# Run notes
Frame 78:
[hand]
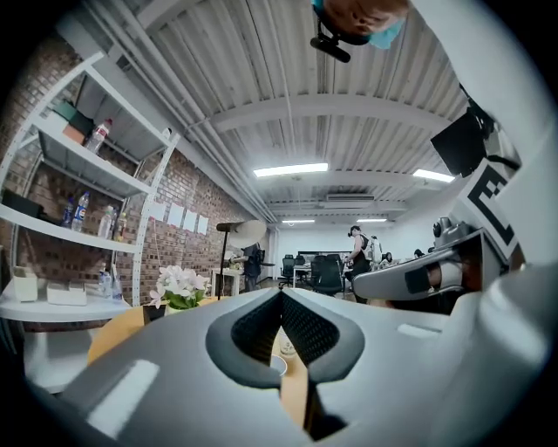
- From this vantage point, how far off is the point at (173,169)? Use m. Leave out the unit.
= 1.39
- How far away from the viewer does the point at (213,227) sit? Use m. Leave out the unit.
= 2.27
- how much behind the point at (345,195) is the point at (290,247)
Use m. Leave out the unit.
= 1.81
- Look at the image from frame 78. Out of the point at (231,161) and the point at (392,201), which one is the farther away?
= point at (392,201)
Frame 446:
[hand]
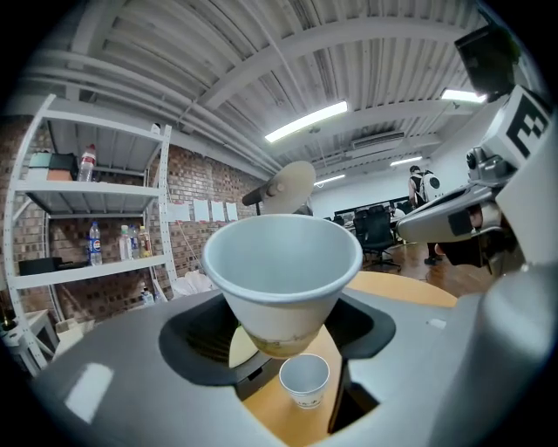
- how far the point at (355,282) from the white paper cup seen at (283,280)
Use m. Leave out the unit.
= 0.59
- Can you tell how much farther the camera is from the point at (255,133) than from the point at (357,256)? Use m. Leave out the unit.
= 2.14
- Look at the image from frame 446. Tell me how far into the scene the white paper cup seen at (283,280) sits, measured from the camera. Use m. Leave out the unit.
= 0.11
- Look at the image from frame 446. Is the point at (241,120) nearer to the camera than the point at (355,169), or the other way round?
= point at (241,120)
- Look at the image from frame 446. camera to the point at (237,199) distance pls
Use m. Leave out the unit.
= 2.20
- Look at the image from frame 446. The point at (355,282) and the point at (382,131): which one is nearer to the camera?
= point at (355,282)
